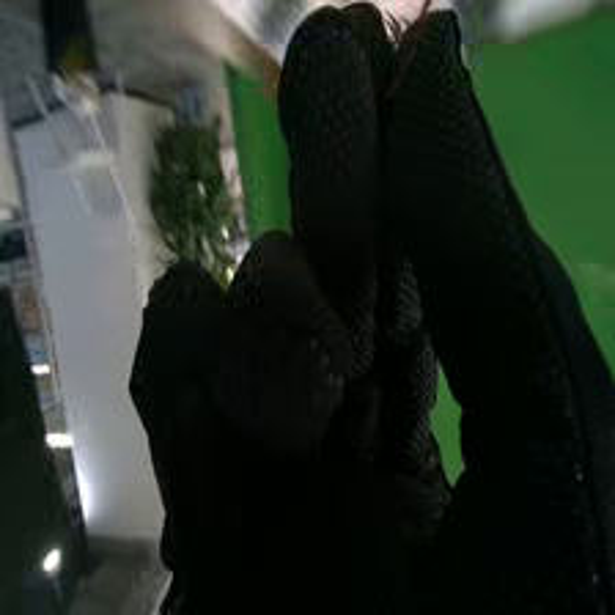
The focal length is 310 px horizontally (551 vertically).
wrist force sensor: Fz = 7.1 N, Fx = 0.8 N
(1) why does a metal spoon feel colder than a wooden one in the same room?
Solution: Metal conducts heat away from your hand faster than wood does.
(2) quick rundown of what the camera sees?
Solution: Dark, textured gripper fingers fill much of the view, with a bright green surface, a leafy plant, a pale panel and some lights behind them.
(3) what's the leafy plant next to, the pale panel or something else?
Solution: The leafy plant is next to the pale panel, between it and the green surface.
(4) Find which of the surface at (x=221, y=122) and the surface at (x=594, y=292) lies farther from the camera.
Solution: the surface at (x=221, y=122)
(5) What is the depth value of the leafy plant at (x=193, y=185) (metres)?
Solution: 3.00m
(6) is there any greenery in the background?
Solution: Yes, a leafy plant.
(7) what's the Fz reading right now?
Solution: 7.1 N
